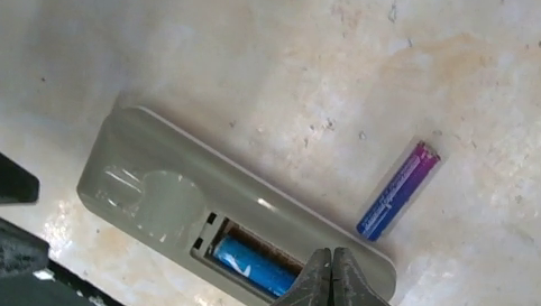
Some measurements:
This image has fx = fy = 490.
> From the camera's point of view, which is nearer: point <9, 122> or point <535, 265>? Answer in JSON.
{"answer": "point <535, 265>"}
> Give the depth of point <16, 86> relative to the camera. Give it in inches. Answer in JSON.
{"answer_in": 8.9}
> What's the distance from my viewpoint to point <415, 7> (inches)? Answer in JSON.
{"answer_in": 6.8}
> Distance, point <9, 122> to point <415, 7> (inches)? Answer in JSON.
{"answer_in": 7.0}
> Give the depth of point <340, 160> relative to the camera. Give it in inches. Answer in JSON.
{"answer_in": 7.6}
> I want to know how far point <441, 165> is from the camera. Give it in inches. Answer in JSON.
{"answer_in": 7.2}
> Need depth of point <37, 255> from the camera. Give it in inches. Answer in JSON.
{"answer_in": 6.9}
